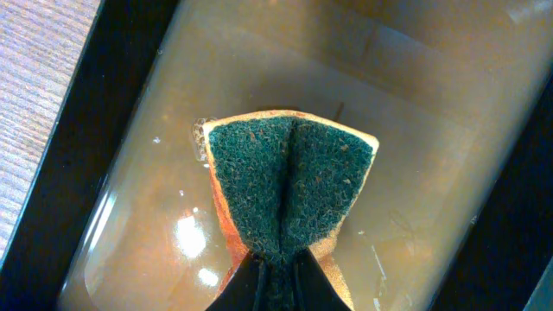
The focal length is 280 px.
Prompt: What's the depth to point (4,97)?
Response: 131 mm

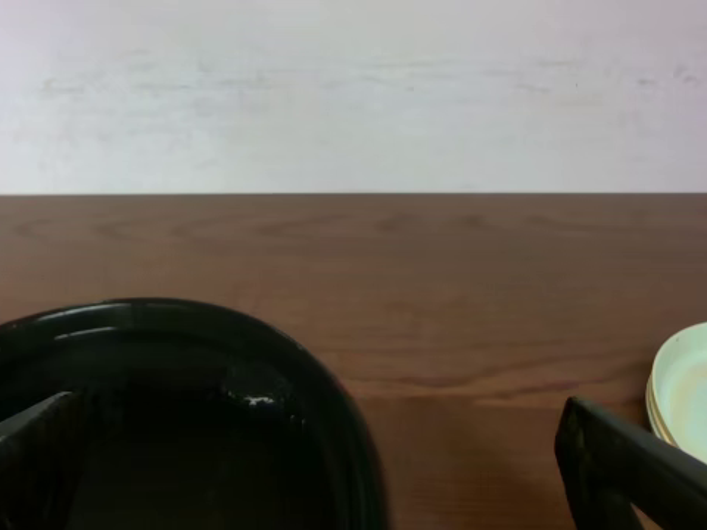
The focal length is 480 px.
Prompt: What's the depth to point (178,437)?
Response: 291 mm

